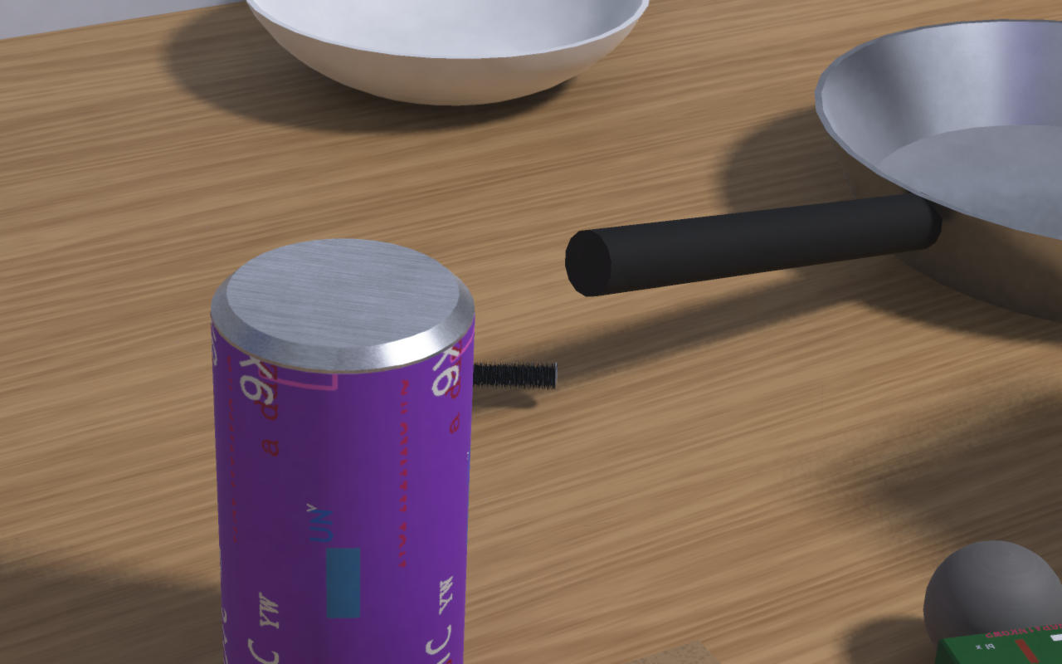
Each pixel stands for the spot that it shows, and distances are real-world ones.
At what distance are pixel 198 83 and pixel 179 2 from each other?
3.79 inches

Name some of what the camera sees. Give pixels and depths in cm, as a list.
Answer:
- can (343,455): 49.0 cm

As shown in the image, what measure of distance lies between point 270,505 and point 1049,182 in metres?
0.48

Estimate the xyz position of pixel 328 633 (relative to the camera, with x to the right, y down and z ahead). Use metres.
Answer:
(-0.052, 0.077, 0.516)

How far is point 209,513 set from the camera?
631 mm

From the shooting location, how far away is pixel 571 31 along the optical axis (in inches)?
38.58

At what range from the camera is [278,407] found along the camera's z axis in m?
0.49

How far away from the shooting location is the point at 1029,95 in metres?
0.92

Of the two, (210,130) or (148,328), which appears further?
(210,130)

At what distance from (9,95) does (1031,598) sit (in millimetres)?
549

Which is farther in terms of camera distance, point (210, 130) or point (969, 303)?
point (210, 130)

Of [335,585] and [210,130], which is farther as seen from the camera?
[210,130]

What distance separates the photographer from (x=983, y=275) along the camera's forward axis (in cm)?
76.5

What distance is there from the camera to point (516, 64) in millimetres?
869

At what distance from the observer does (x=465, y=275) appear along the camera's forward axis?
77.9cm

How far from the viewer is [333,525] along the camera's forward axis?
50.0cm

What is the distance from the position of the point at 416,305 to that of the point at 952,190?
16.40 inches

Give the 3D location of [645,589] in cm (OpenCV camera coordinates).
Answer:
(3.4, 7.7, 60.6)
